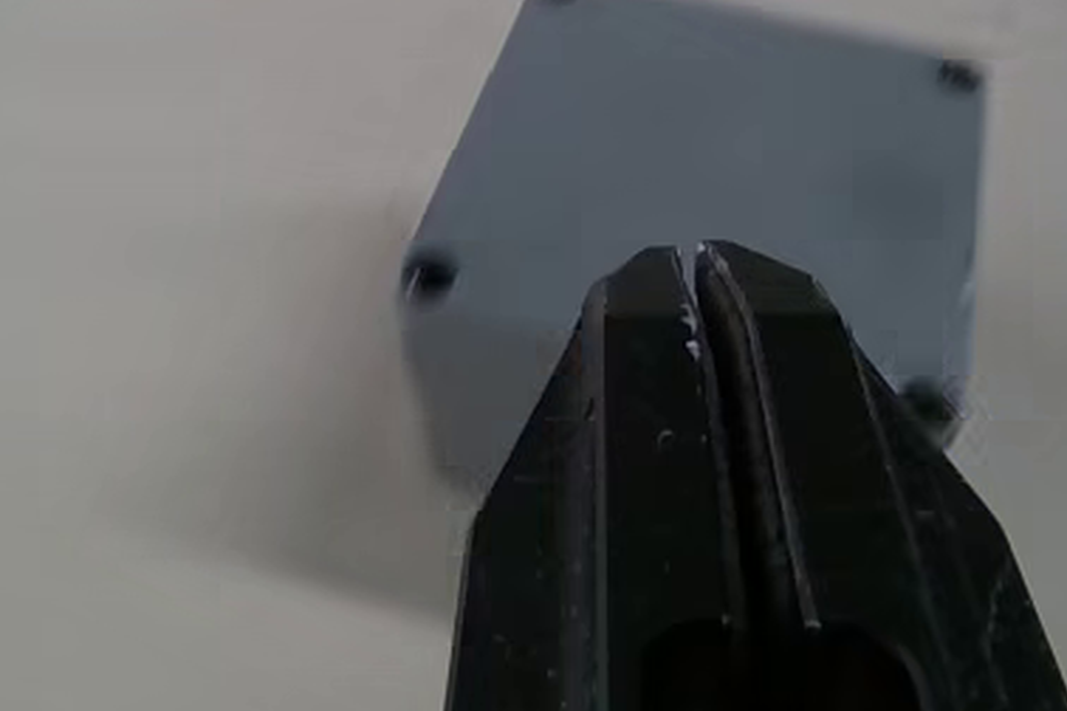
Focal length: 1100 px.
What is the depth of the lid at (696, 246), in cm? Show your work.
Real span ≈ 8.0 cm
Endpoints: (420, 226), (972, 267)
Apparent span = √((972 − 420)² + (267 − 226)²) = 554 px
Depth = focal length × real span ÷ apparent span = 1100 × 8.0 ÷ 554 = 15.9 cm
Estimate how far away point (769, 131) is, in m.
0.171
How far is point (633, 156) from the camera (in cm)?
16.6
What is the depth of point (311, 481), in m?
0.180
